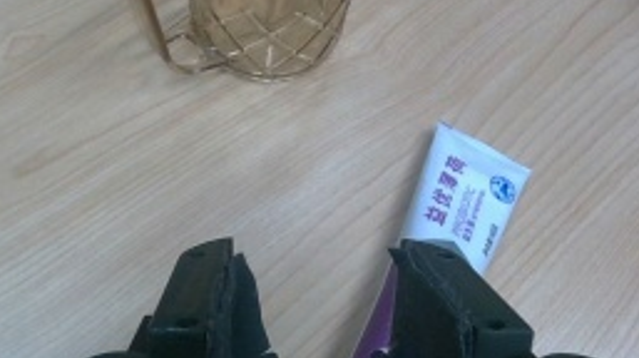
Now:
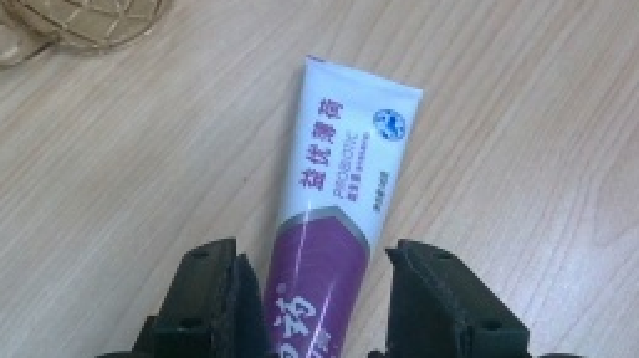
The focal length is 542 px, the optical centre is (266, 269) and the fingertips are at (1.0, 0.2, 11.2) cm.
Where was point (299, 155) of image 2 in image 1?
[426, 194]
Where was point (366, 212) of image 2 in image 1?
[477, 253]
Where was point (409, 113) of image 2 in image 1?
[519, 184]
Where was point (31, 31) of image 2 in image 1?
[211, 49]
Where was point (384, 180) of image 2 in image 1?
[493, 231]
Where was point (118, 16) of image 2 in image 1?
[290, 52]
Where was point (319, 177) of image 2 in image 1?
[441, 215]
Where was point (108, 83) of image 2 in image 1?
[263, 105]
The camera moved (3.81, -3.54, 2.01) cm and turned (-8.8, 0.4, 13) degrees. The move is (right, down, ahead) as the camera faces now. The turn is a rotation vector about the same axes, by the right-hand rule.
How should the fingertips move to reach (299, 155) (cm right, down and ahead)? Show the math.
Same point in image 1: (426, 194)
Lens distortion: small
With the camera's turn undone = (426, 194) rotated by (8.8, -0.4, -13) degrees = (397, 72)
Disparity in x = 397 - 299 = 98 px
Pixels from centre = 397 - 266 = 131 px
Depth = (focal length * move right - pixels from centre * move ahead) / disparity = (542 * 3.81 - 131 * 2.01) / 98 = (2065.02 - 263.31) / 98 = 1801.71 / 98 = 18.4 cm
Right of the camera = (x - centre x) * depth / focal length = (299 - 266) * 18.4 / 542 = 1.1 cm
Down from the camera = (y - centre y) * depth / focal length = (155 - 269) * 18.4 / 542 = -3.9 cm
From the fingertips = (right, down, depth) - fingertips = (1.1, -3.9, 18.4) - (1.0, 0.2, 11.2) = (0.1, -4.1, 7.2) cm
Between the fingers? no
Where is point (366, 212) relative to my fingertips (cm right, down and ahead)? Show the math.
Same point in image 1: (477, 253)
Lens distortion: small
With the camera's turn undone = (477, 253) rotated by (8.8, -0.4, -13) degrees = (459, 121)
Disparity in x = 459 - 366 = 93 px
Pixels from centre = 459 - 266 = 193 px
Depth = (focal length * move right - pixels from centre * move ahead) / disparity = (542 * 3.81 - 193 * 2.01) / 93 = (2065.02 - 387.93) / 93 = 1677.09 / 93 = 18.0 cm
Right of the camera = (x - centre x) * depth / focal length = (366 - 266) * 18.0 / 542 = 3.3 cm
Down from the camera = (y - centre y) * depth / focal length = (212 - 269) * 18.0 / 542 = -1.9 cm
From the fingertips = (right, down, depth) - fingertips = (3.3, -1.9, 18.0) - (1.0, 0.2, 11.2) = (2.3, -2.1, 6.8) cm
Between the fingers? no
